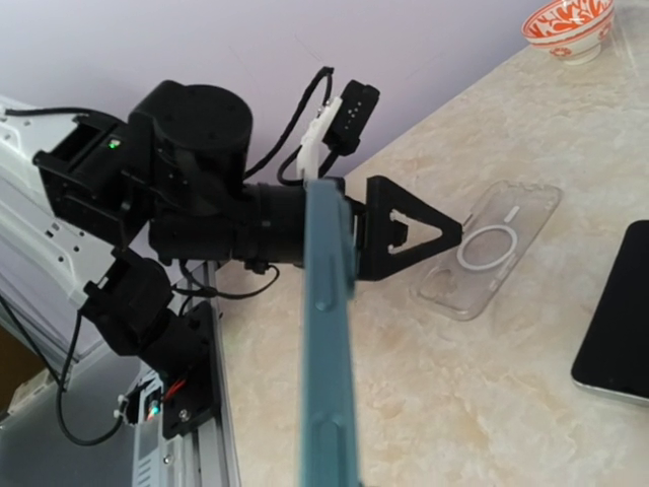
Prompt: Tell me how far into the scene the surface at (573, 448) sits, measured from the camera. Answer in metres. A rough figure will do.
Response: Somewhere near 0.27m.

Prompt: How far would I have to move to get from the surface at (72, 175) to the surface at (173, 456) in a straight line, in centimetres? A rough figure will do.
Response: Straight line: 29cm.

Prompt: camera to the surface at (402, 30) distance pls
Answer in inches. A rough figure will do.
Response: Maybe 27in.

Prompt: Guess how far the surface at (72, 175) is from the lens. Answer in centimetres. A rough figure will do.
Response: That's 32cm.

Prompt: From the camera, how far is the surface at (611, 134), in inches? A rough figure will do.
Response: Estimated at 17in.

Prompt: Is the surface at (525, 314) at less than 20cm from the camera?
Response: no

